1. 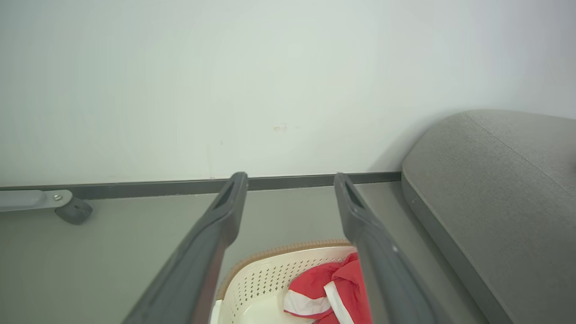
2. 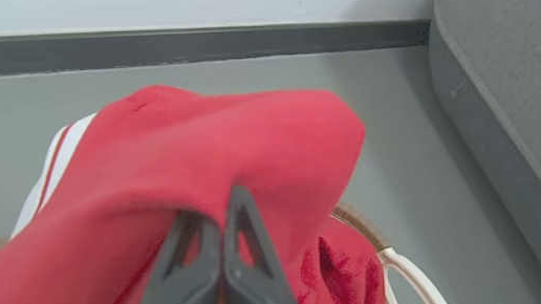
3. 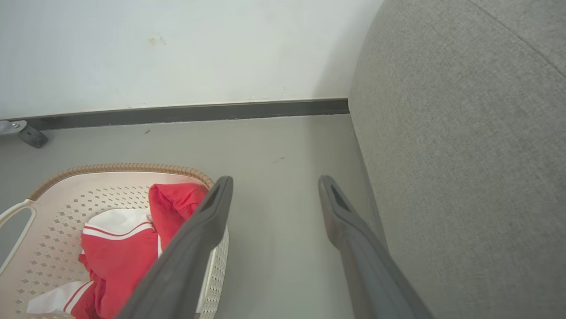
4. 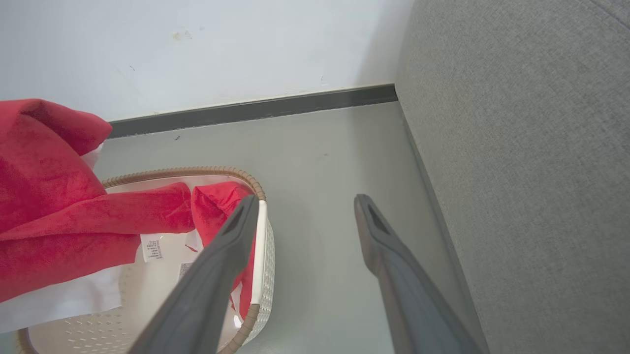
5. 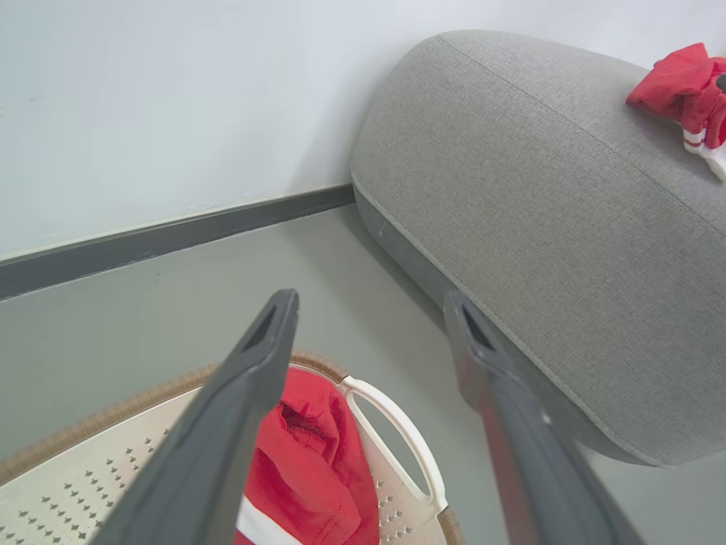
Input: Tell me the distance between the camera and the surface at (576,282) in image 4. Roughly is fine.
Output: roughly 136 mm
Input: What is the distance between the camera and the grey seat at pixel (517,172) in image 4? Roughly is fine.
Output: roughly 177 mm
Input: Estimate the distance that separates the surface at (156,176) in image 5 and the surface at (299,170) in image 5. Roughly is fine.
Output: roughly 201 mm
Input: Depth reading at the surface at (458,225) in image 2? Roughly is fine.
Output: roughly 580 mm
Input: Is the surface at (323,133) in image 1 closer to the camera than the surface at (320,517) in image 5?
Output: no
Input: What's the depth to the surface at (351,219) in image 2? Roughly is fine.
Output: roughly 353 mm
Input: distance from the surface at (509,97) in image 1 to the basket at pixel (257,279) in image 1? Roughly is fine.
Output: roughly 800 mm
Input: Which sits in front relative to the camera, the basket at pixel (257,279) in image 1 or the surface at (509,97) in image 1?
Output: the basket at pixel (257,279) in image 1
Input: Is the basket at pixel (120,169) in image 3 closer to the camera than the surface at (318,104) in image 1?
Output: yes
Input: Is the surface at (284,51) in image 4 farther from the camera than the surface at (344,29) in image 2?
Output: no
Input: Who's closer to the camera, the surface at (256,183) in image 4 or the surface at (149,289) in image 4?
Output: the surface at (256,183) in image 4
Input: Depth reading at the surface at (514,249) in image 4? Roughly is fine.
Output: roughly 185 mm
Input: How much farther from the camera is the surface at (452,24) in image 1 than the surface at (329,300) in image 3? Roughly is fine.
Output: 62 mm
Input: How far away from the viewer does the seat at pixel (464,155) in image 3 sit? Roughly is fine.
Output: roughly 155 mm
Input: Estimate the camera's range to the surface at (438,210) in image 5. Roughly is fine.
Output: roughly 445 mm
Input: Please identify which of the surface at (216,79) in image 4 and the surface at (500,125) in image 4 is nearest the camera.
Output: the surface at (500,125) in image 4
